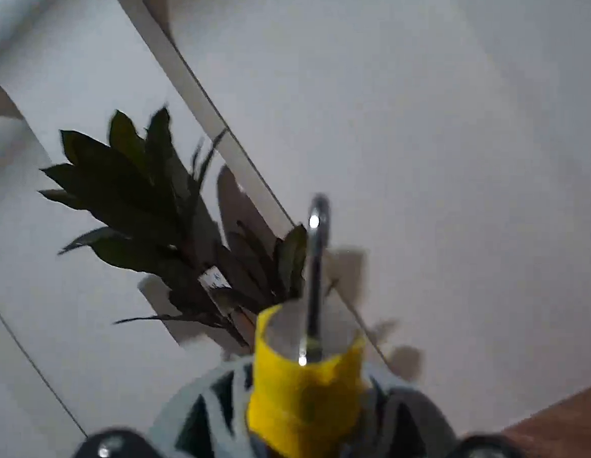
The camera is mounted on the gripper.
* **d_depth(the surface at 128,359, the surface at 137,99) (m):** 0.43
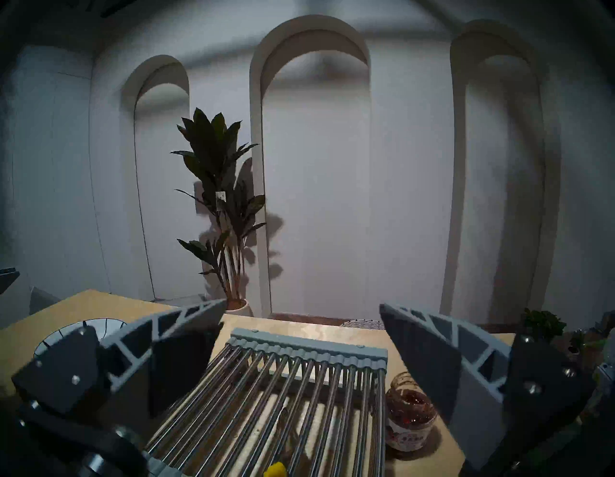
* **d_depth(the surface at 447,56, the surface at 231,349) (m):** 0.87
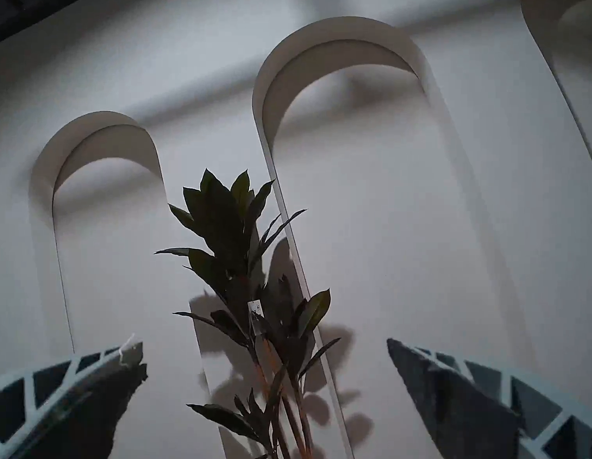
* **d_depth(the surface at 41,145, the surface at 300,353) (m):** 0.42
